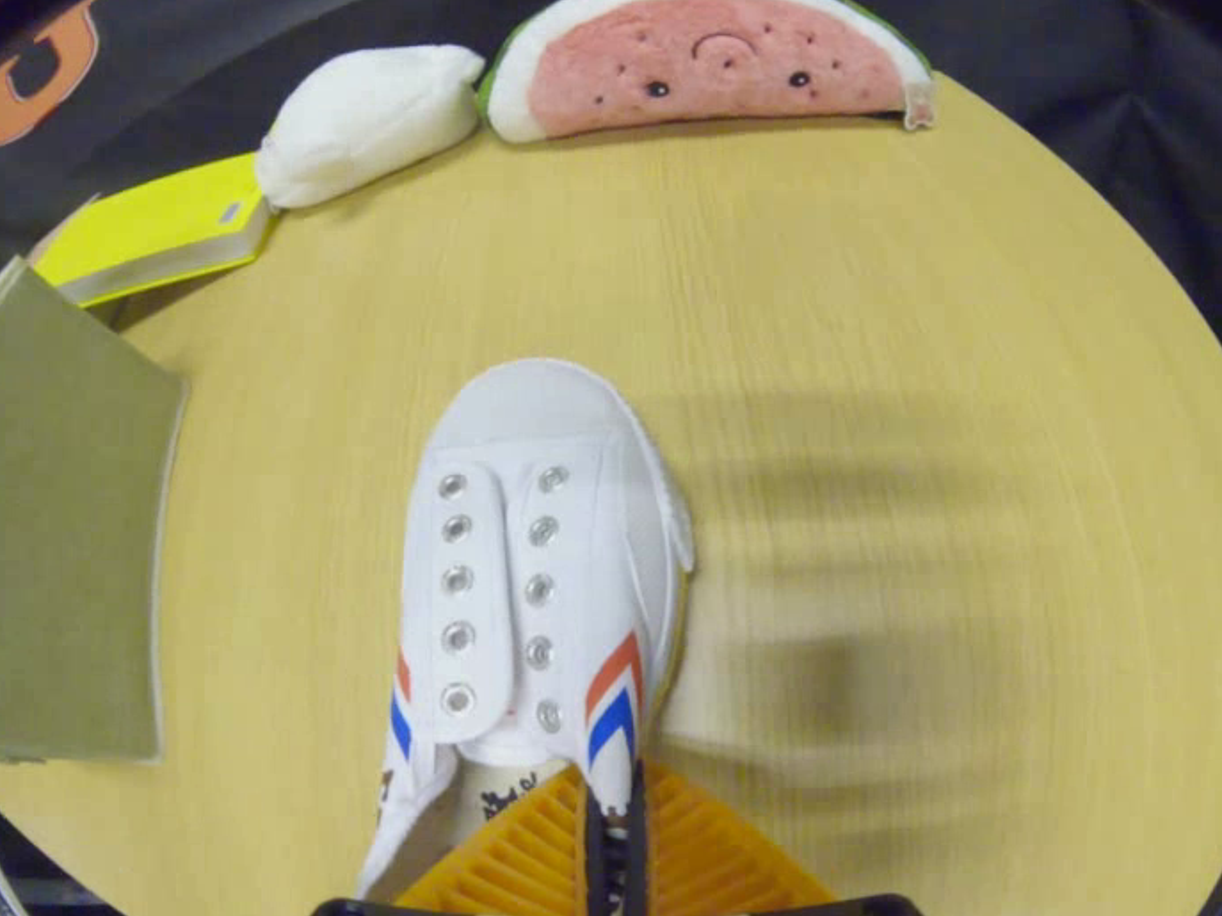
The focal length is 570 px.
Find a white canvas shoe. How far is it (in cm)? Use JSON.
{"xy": [552, 555], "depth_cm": 14.8}
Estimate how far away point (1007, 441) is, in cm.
18.6
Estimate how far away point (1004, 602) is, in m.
0.17
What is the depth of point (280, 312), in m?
0.30
